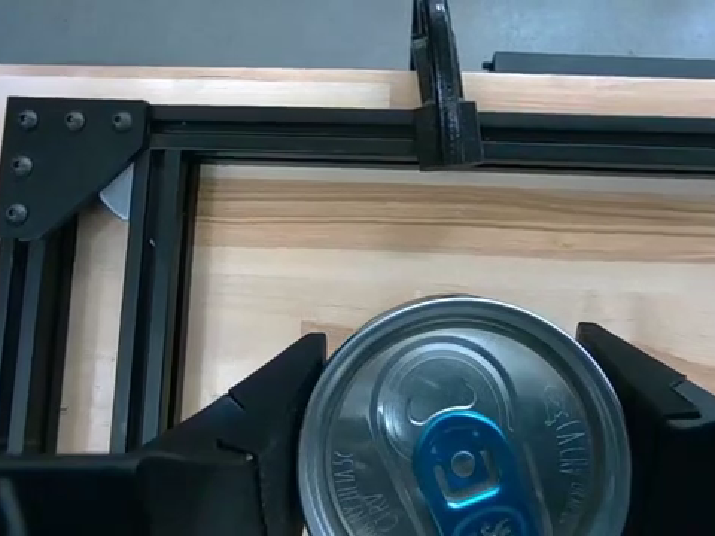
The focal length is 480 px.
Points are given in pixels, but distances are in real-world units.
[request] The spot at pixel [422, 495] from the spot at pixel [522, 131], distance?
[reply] The Euclidean distance from the spot at pixel [422, 495] to the spot at pixel [522, 131] measures 15.3 cm.
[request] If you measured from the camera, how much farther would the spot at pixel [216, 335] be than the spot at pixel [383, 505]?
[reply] In this image, the spot at pixel [216, 335] is behind the spot at pixel [383, 505] by roughly 13.6 cm.
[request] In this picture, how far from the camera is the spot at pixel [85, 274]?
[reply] From the viewpoint of this photo, the spot at pixel [85, 274] is 21.3 cm away.
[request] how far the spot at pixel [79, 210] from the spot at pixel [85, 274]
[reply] Going straight from the spot at pixel [79, 210] to the spot at pixel [85, 274] covers 2.8 cm.
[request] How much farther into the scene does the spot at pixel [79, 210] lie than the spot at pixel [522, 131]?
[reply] The difference in camera distance, the spot at pixel [79, 210] minus the spot at pixel [522, 131], is 3.0 cm.
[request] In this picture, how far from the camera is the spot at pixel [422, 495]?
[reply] The estimated depth of the spot at pixel [422, 495] from the camera is 7.3 cm.
